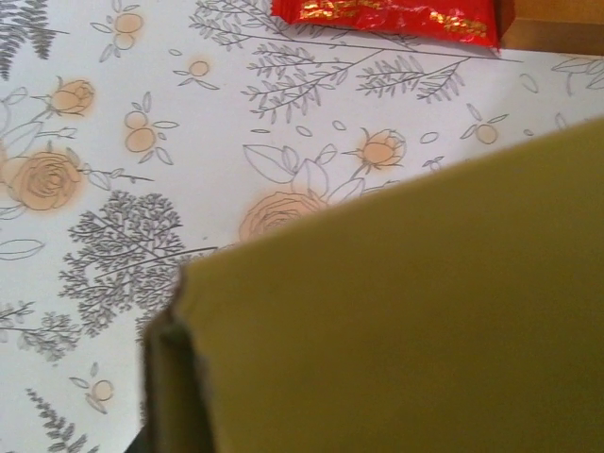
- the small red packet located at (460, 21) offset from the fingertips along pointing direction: 11 centimeters
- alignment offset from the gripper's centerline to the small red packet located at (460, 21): Right: 7 centimeters / up: 8 centimeters
